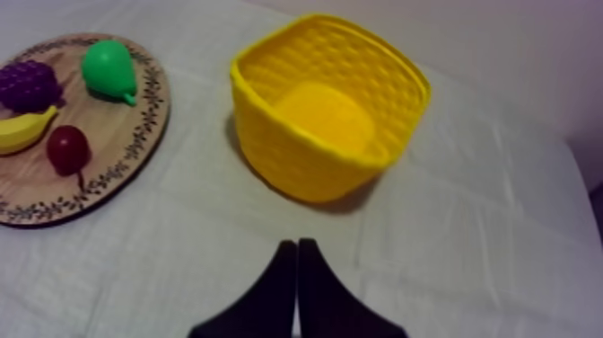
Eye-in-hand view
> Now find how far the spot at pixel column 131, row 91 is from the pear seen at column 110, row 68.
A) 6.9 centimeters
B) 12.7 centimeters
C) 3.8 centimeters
C
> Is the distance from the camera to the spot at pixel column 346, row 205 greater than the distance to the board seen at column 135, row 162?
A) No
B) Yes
B
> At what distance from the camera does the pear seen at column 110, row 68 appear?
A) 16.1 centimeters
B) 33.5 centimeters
B
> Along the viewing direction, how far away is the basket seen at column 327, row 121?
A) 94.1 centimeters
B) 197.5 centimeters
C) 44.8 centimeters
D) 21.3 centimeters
C
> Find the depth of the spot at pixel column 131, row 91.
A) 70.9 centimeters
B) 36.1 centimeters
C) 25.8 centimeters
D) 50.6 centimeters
B
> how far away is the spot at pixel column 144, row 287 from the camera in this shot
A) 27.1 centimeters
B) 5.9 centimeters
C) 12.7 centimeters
A
